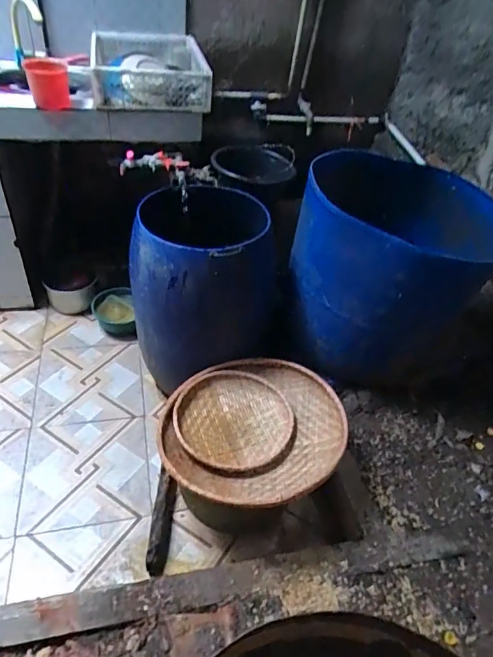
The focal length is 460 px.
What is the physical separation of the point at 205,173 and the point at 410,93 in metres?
1.16

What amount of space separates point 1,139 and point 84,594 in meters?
1.43

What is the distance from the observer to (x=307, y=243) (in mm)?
1508

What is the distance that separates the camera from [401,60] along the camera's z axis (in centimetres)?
211.7

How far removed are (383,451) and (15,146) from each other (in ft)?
5.35

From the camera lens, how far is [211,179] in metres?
1.70

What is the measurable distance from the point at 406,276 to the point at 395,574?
32.19 inches

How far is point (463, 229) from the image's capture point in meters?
1.53

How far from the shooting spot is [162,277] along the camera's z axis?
138.7 cm

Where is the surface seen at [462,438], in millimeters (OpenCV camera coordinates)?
(753, 382, 1611)

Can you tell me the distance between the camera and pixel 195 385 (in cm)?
153.4

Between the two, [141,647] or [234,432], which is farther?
[234,432]

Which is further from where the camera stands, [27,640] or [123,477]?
[123,477]

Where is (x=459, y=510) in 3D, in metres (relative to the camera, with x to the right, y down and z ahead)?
(0.653, 0.559, 1.420)

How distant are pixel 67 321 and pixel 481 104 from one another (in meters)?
1.97

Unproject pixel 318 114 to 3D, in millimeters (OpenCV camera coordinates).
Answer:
(337, -1002, 2164)

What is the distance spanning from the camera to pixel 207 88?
1622mm

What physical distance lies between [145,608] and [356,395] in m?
0.94

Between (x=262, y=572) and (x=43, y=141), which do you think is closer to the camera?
(x=262, y=572)

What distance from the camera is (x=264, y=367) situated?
1.59 m

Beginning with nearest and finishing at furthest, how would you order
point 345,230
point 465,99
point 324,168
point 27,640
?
point 27,640
point 345,230
point 324,168
point 465,99

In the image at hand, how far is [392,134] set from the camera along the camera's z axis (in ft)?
7.67

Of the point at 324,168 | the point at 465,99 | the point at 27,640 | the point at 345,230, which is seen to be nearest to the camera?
the point at 27,640
